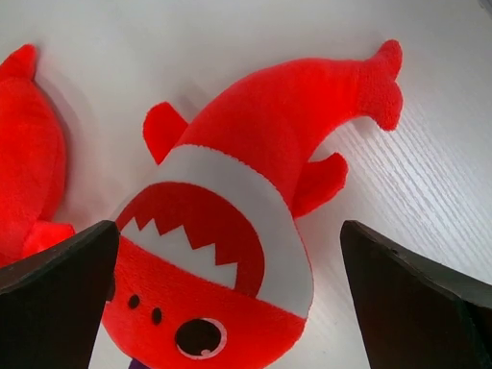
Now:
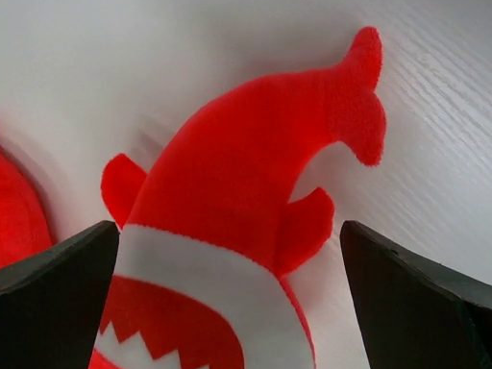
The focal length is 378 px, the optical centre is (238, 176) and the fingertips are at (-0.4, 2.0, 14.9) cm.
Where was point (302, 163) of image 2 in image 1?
[329, 129]
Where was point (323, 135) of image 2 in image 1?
[351, 109]
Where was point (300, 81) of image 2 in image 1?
[337, 66]
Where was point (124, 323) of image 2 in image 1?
[167, 218]
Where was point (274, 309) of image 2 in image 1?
[290, 237]
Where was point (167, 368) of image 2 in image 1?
[203, 258]
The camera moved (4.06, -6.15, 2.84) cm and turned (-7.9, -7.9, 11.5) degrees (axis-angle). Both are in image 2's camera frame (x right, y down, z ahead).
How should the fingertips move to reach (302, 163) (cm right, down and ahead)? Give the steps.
In image 1: (329, 129)
Lens distortion: small
Corrected for the turn = (329, 129) rotated by (7.9, 7.9, -11.5) degrees = (372, 48)
Shift in y = 48 - 163 = -115 px
Pixels from centre = 48 - 176 = -128 px
Depth = (focal length · move down - pixels from centre · move ahead) / shift = (378 · (-6.15) - (-128) · 2.84) / (-115) = (-2324.7 - (-363.52)) / (-115) = -1961.18 / (-115) = 17.1 cm
Right of the camera = (x - centre x) · depth / focal length = (302 - 238) · 17.1 / 378 = 2.9 cm
Down from the camera = (y - centre y) · depth / focal length = (163 - 176) · 17.1 / 378 = -0.6 cm
From the fingertips = (right, down, depth) - fingertips = (2.9, -0.6, 17.1) - (-0.4, 2.0, 14.9) = (3.3, -2.6, 2.2) cm
Between the fingers? no
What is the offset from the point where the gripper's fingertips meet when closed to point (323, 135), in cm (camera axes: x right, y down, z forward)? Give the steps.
In image 1: (351, 109)
Lens distortion: small
Corrected for the turn = (351, 109) rotated by (7.9, 7.9, -11.5) degrees = (393, 20)
Shift in y = 20 - 135 = -115 px
Pixels from centre = 20 - 176 = -156 px
Depth = (focal length · move down - pixels from centre · move ahead) / shift = (378 · (-6.15) - (-156) · 2.84) / (-115) = (-2324.7 - (-443.04)) / (-115) = -1881.66 / (-115) = 16.4 cm
Right of the camera = (x - centre x) · depth / focal length = (323 - 238) · 16.4 / 378 = 3.7 cm
Down from the camera = (y - centre y) · depth / focal length = (135 - 176) · 16.4 / 378 = -1.8 cm
From the fingertips = (right, down, depth) - fingertips = (3.7, -1.8, 16.4) - (-0.4, 2.0, 14.9) = (4.1, -3.8, 1.5) cm
Between the fingers? no
